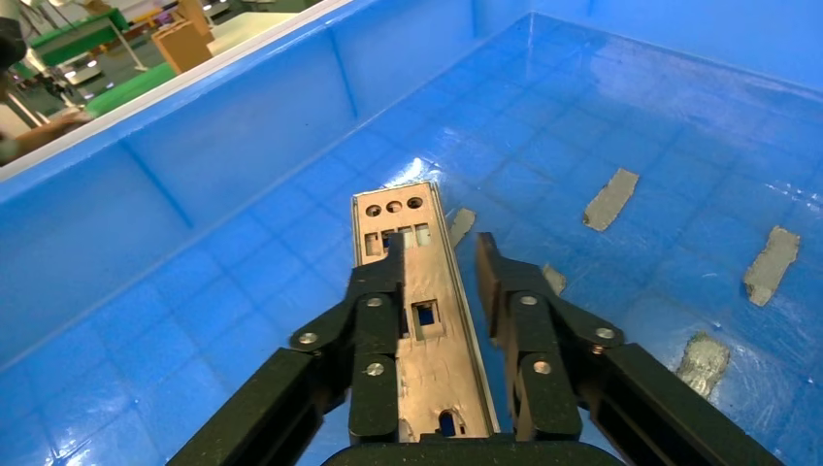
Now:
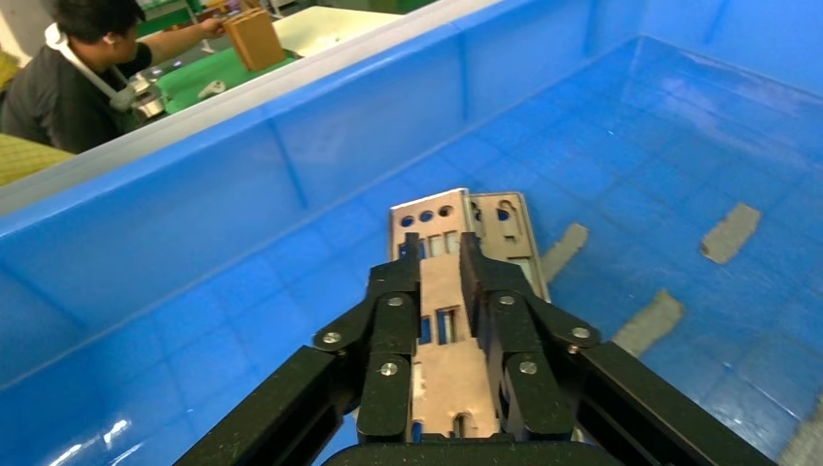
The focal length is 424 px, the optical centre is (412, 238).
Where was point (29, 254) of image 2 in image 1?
out of view
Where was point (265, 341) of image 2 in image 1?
[148, 372]
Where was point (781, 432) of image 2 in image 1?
hidden
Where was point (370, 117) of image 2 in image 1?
[243, 125]
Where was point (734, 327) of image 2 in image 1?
[612, 292]
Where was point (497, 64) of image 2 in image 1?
[378, 56]
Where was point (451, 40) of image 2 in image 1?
[320, 36]
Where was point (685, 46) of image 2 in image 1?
[570, 19]
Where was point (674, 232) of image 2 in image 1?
[559, 205]
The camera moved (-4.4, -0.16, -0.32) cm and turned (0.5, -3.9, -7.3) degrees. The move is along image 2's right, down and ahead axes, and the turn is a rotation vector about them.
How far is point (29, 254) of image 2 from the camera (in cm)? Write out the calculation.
In image 1: out of view, so can't triangulate
Depth ≈ 17.4 cm
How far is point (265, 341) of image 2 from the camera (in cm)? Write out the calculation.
In image 1: (148, 372)
Lens distortion: small
With the camera's turn undone = (148, 372) rotated by (-0.5, 3.9, 7.3) degrees = (172, 339)
Shift in x = 172 - 265 = -93 px
Pixels from centre = 172 - 412 = -240 px
Depth = (focal length × move right - pixels from centre × move ahead) / shift = (424 × (-4.4) - (-240) × (-0.32)) / (-93) = (-1865.6 - 76.8) / (-93) = -1942.4 / (-93) = 20.9 cm
